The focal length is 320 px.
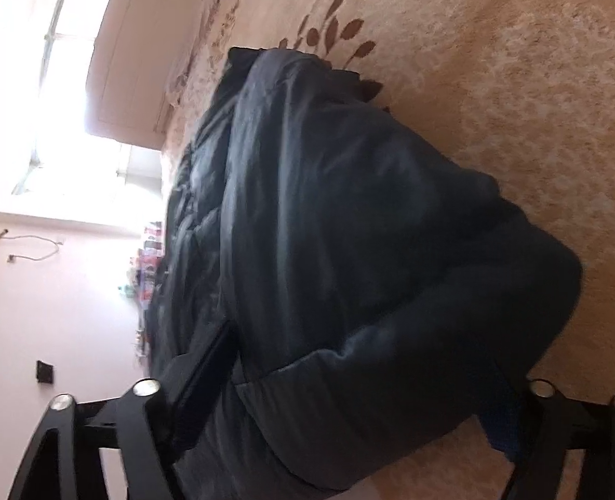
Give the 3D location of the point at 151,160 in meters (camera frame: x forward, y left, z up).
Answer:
(3.473, 1.903, 1.050)

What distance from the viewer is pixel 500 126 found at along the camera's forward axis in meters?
0.10

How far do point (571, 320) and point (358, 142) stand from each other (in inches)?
3.64

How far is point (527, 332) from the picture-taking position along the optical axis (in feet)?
0.23

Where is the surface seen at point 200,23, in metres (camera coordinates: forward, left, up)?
(1.167, 0.530, 1.037)

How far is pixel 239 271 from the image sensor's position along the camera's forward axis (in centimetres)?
12.3

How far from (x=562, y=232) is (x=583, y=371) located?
45 millimetres

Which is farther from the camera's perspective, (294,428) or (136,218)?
(136,218)

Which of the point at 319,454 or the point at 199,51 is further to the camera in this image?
the point at 199,51

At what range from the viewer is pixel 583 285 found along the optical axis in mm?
70

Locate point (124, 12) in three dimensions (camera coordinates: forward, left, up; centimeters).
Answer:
(114.1, 101.0, 121.6)

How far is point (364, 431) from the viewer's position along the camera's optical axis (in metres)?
0.09

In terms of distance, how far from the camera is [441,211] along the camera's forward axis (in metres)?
0.08

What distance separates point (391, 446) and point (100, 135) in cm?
215.7

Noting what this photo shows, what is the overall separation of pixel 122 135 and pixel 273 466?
2085 mm

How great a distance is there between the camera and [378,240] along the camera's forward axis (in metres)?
0.09

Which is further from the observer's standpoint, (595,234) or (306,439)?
(306,439)

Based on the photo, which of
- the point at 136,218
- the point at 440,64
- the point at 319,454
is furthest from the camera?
the point at 136,218

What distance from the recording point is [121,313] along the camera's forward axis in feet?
6.96

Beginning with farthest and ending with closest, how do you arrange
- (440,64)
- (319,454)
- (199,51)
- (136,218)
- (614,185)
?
(136,218), (199,51), (440,64), (319,454), (614,185)

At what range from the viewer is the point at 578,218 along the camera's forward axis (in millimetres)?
73

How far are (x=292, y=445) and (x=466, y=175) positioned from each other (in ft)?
0.35
